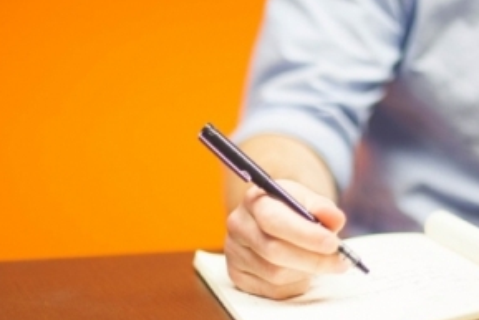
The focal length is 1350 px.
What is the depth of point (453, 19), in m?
1.292
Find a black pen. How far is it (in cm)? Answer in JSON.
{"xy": [262, 181], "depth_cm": 88.3}
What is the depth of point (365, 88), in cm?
128.5
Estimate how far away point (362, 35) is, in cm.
128.1
